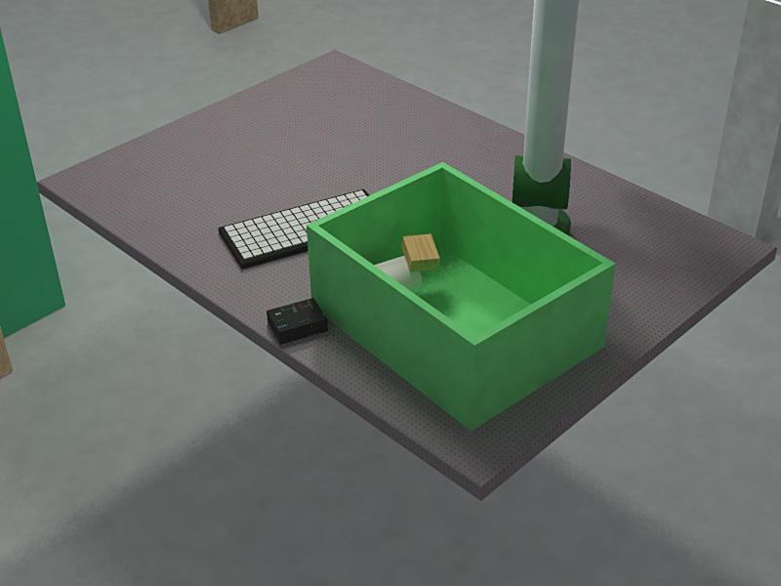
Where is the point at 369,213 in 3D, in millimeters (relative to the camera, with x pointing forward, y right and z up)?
(1945, -36, 135)

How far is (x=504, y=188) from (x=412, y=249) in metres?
0.412

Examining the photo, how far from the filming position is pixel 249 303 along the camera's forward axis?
1991mm

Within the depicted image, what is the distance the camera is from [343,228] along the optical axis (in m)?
1.919

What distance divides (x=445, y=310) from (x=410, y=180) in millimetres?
232

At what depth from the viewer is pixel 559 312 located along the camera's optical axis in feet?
5.720

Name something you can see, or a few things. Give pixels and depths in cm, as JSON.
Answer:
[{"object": "block", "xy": [420, 253], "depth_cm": 192.6}]

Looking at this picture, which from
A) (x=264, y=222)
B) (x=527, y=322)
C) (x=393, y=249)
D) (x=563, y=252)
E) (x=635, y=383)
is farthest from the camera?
(x=635, y=383)

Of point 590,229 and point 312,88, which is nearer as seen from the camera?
point 590,229

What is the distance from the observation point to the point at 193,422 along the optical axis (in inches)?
109.45

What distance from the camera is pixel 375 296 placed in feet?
5.895

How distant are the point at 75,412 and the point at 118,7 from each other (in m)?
2.413

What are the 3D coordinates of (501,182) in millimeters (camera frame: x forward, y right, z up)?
(2290, 221, 221)

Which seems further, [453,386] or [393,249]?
[393,249]

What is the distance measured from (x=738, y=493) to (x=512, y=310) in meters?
0.941

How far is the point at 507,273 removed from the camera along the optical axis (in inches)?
78.43

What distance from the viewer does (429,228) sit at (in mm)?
2069

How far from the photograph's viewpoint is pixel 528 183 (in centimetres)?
203.2
